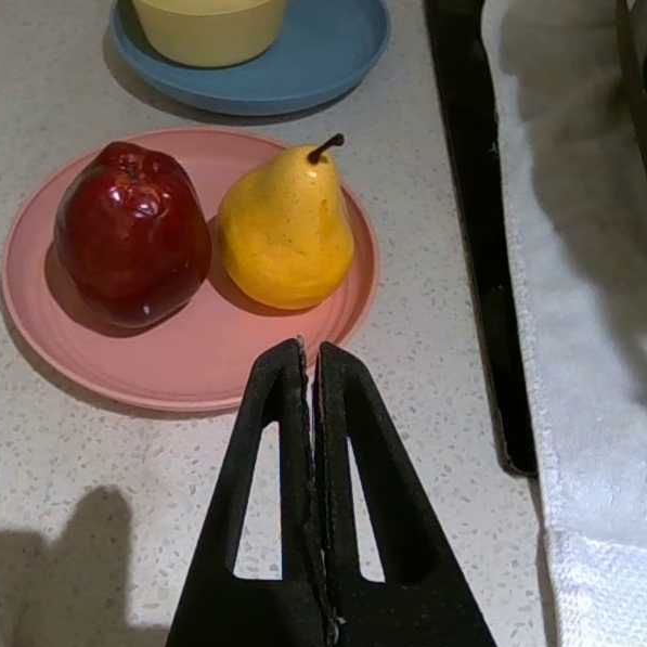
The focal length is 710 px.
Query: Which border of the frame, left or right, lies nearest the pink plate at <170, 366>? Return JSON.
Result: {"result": "left"}
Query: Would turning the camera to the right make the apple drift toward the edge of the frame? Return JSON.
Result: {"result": "yes"}
